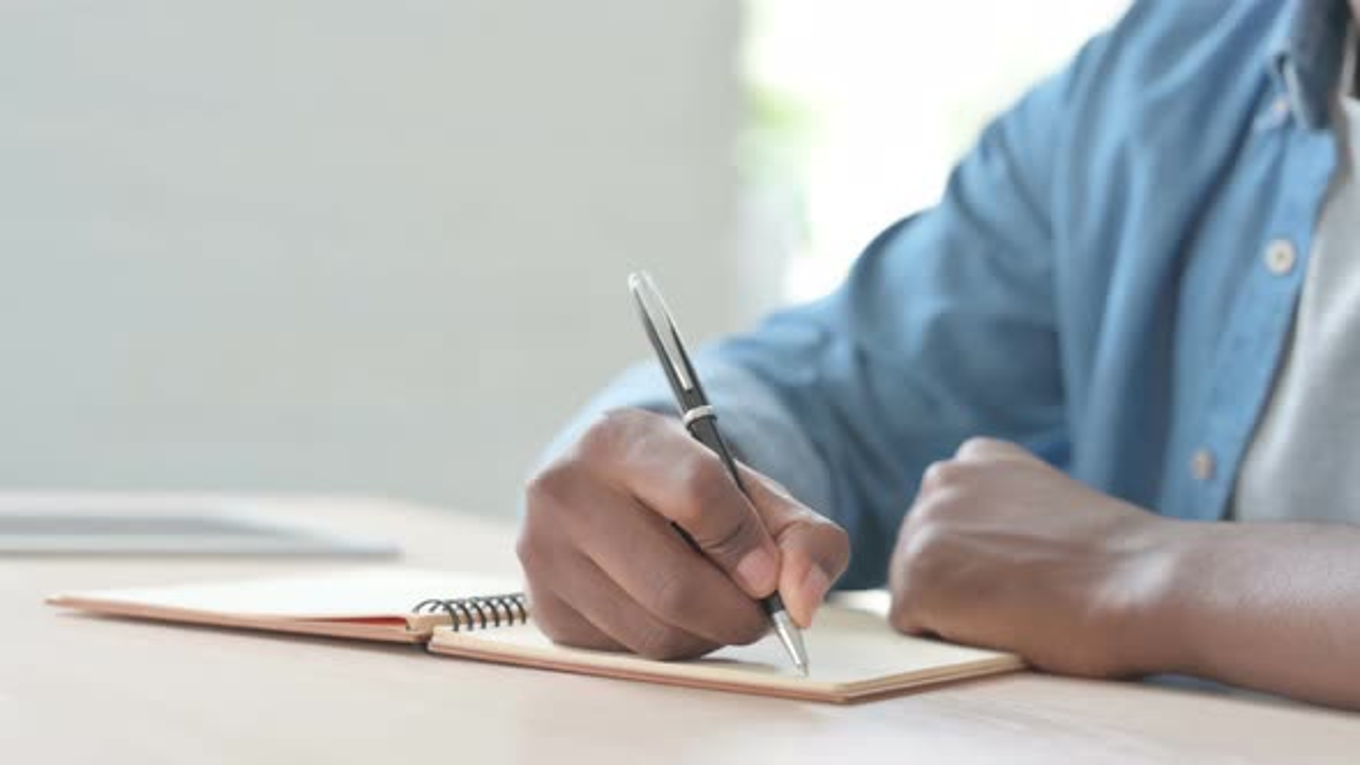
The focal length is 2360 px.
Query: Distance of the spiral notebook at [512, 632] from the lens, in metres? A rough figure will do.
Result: Roughly 0.73 metres
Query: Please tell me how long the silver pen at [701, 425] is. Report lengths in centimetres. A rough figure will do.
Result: Roughly 13 centimetres
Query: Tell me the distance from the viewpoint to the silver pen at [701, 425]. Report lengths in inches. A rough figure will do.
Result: Roughly 28 inches
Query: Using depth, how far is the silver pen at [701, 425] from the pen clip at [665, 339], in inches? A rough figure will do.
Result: Roughly 1 inch
